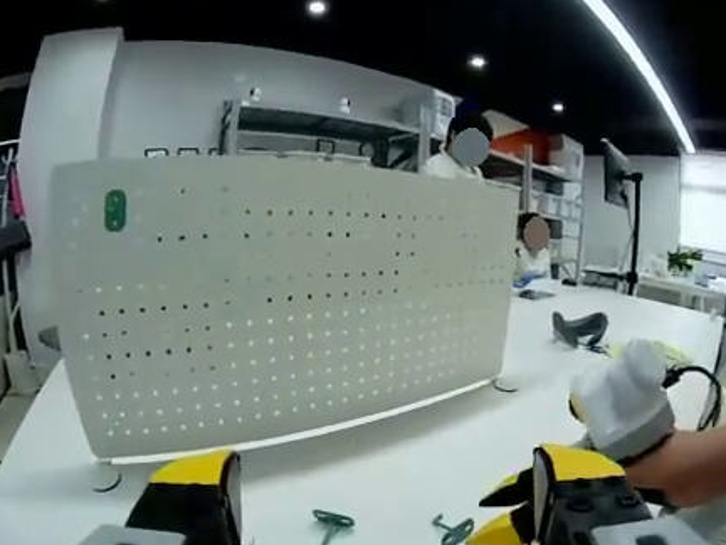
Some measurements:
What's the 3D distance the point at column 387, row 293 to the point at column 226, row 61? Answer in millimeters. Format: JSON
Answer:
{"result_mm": 2905}
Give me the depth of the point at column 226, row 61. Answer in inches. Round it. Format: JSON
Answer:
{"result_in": 96}
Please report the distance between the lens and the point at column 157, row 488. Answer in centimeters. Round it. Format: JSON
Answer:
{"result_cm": 7}
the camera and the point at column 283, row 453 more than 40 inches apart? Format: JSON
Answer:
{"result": false}
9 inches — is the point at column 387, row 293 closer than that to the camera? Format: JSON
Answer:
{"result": false}
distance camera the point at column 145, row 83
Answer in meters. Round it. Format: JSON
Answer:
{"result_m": 2.13}
